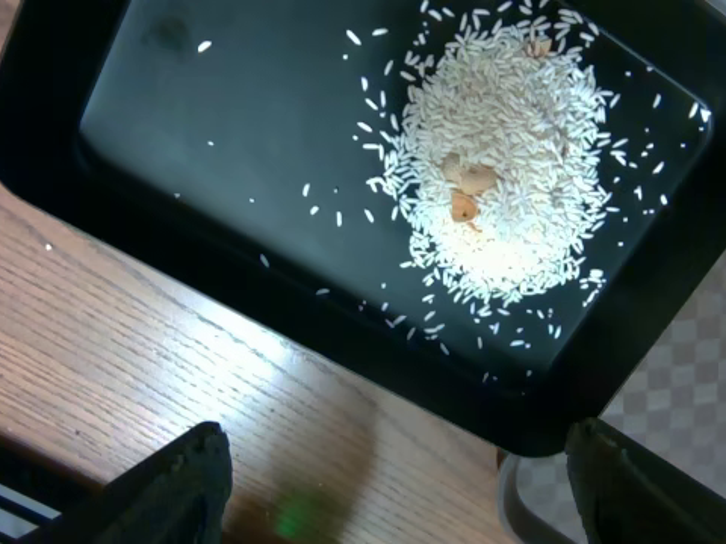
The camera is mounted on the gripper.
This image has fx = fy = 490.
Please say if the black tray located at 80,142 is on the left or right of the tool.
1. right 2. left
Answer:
2
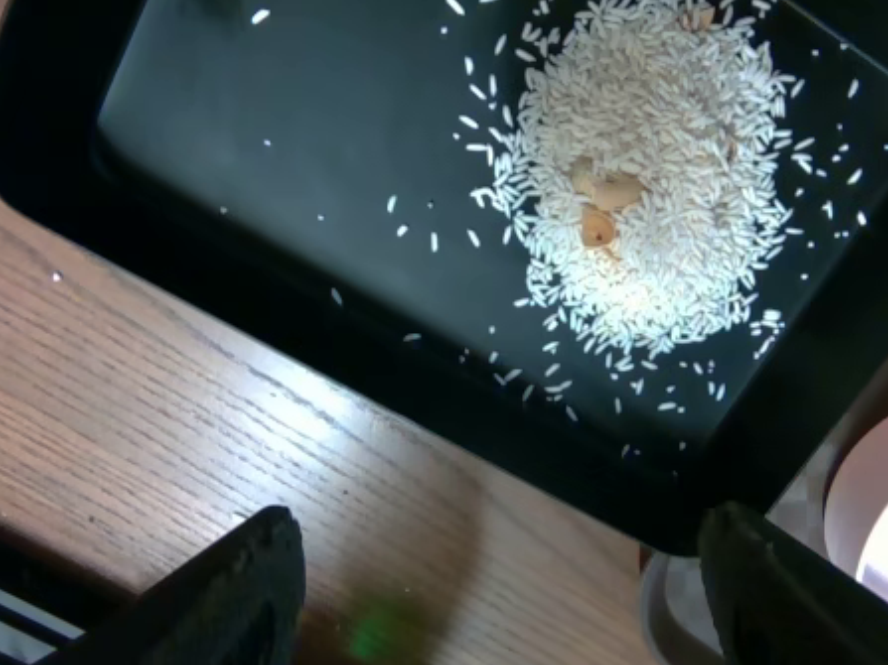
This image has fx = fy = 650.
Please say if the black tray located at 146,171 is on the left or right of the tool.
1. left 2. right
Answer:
1
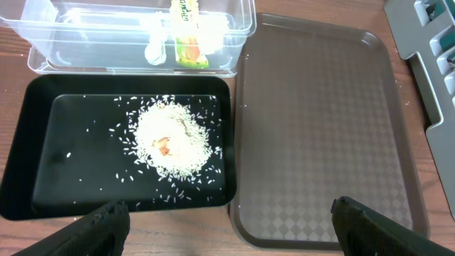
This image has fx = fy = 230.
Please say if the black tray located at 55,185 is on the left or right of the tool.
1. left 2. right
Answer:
1
